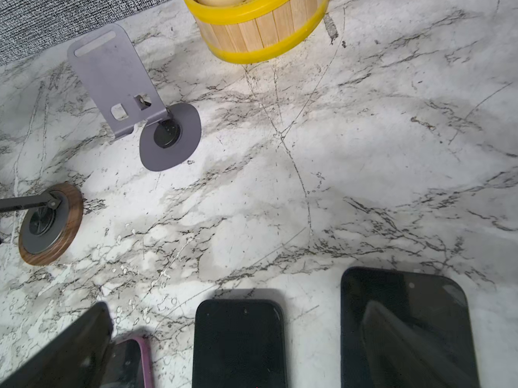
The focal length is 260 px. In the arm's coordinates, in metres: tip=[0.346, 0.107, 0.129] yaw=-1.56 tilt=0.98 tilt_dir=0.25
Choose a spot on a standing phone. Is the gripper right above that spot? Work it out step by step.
Standing phone: at (119, 77)
Spot straight below the gripper: (293, 318)
Offset right in the image ≈ -0.125 m
Offset up in the image ≈ 0.178 m
Image right, in the arm's axes = (cos(yaw), sin(yaw)) = (cos(-1.56), sin(-1.56)) = (0.011, -1.000)
Image up, in the arm's axes = (-sin(yaw), cos(yaw)) = (1.000, 0.011)
Move = offset right × image right + offset up × image up = -0.125 × (0.011, -1.000) + 0.178 × (1.000, 0.011) = (0.177, 0.127) m
Target = tip + move = (0.346, 0.107) + (0.177, 0.127) = (0.523, 0.234) m
Distance to move = √(0.177² + 0.127²) = 0.218 m
Lined up (within 0.02 m)? 0.218 ≥ 0.02, so no
